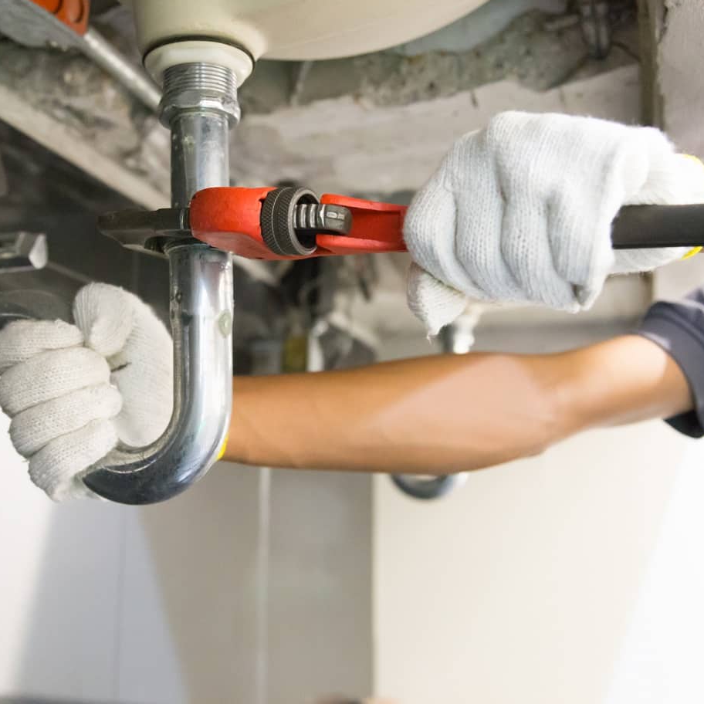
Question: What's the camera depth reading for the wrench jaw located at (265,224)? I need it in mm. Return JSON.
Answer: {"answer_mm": 467}

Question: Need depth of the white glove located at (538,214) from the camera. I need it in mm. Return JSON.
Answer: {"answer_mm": 440}

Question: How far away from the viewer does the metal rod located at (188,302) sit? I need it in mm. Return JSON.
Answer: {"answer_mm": 527}

